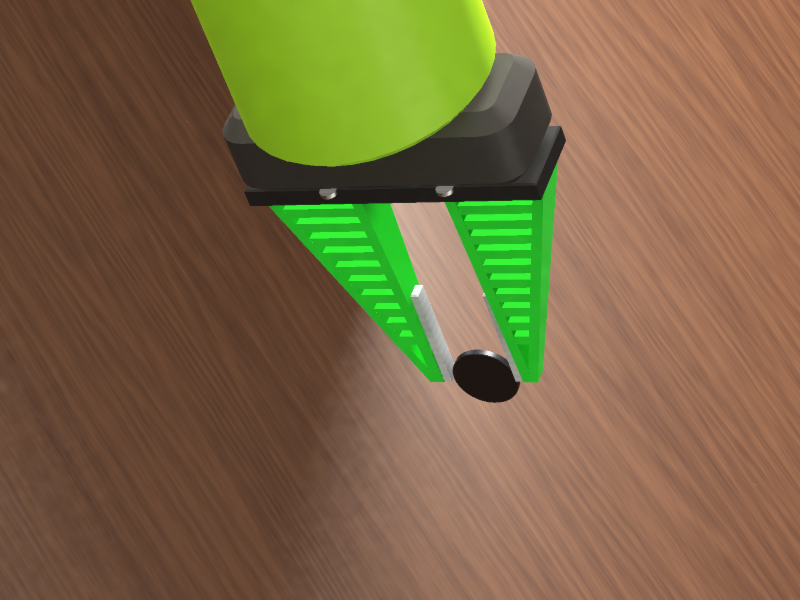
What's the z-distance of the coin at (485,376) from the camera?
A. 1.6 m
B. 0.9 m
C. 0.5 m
B
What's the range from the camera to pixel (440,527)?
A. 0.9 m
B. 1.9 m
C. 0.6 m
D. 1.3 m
B
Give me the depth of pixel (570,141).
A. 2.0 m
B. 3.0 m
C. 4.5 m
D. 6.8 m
A
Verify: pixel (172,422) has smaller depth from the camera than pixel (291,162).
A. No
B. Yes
A
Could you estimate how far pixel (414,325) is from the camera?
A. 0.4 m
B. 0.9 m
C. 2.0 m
B
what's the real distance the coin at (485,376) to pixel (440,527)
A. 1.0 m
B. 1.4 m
A
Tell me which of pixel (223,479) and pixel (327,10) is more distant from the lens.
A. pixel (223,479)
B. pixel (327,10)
A
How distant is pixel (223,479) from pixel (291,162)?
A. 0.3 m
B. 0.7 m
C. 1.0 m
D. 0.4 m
C
